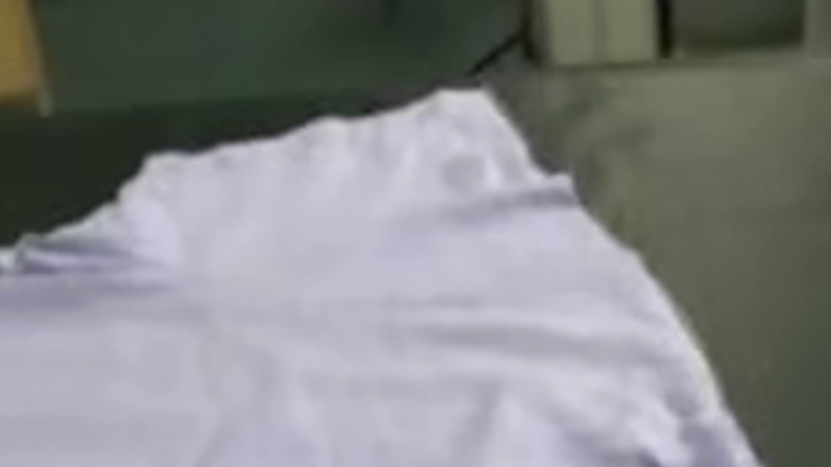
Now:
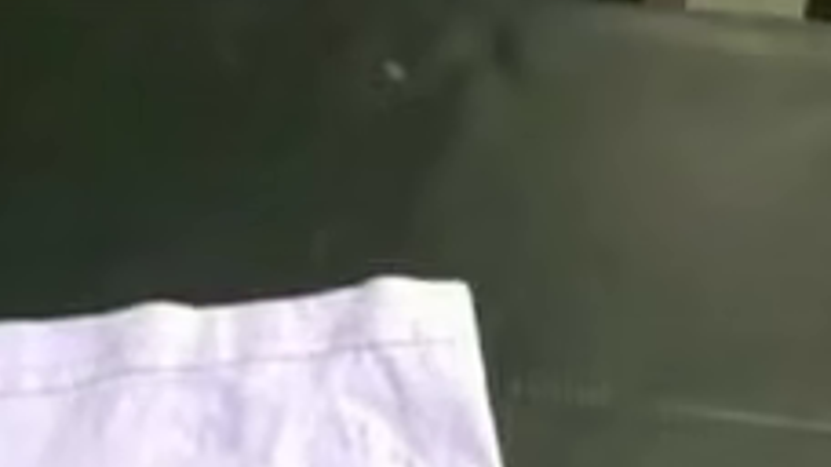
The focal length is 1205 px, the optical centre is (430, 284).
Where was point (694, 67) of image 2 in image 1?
[494, 95]
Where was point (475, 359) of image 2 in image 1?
[366, 237]
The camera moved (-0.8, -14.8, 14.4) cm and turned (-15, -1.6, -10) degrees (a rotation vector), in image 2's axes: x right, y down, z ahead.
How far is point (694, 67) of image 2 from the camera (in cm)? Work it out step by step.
Match in image 1: (494, 95)
Lens distortion: small
With the camera's turn undone = (494, 95) rotated by (15, 1.6, 10) degrees = (598, -231)
Shift in y = -231 - 67 = -298 px
Pixels from centre = -231 - 284 = -515 px
Depth = (focal length * move down - pixels from centre * move ahead) / shift = (1205 * (-14.8) - (-515) * 14.4) / (-298) = (-17834 - (-7416)) / (-298) = -10418 / (-298) = 35.0 cm
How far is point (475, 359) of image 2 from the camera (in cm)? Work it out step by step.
Match in image 1: (366, 237)
Lens distortion: small
With the camera's turn undone = (366, 237) rotated by (15, 1.6, 10) degrees = (436, -96)
Shift in y = -96 - 359 = -455 px
Pixels from centre = -96 - 284 = -380 px
Depth = (focal length * move down - pixels from centre * move ahead) / shift = (1205 * (-14.8) - (-380) * 14.4) / (-455) = (-17834 - (-5472)) / (-455) = -12362 / (-455) = 27.2 cm
